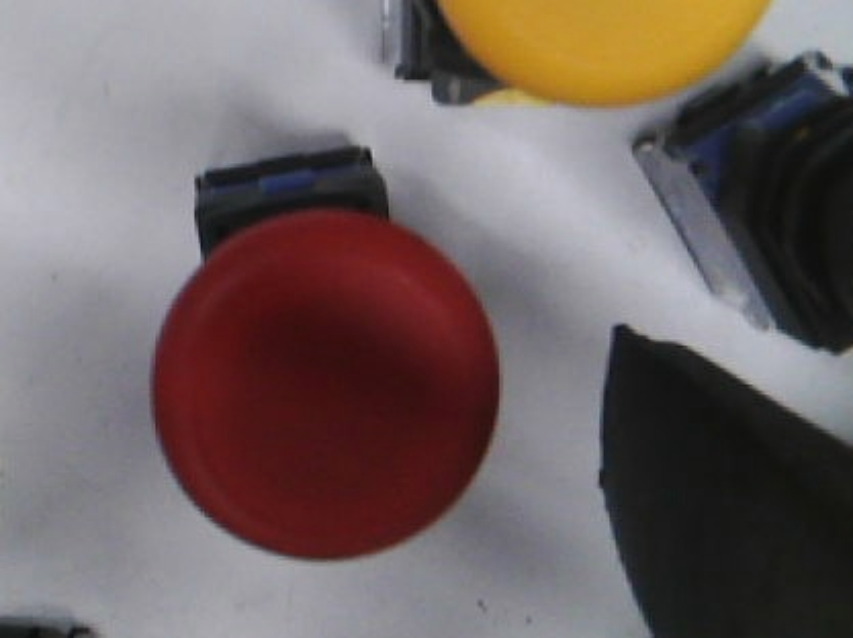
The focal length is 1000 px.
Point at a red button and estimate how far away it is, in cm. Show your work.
Pixel: (328, 360)
Edges: (326, 211), (326, 557)
Span in pixels = 557 - 211 = 346 px
True span ≈ 3.8 cm
Depth = focal length × true span / span in pixels = 1000 × 3.8 / 346 = 11.0 cm
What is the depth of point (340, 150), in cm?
17.0
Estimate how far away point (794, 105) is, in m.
0.153
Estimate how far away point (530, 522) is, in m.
0.192
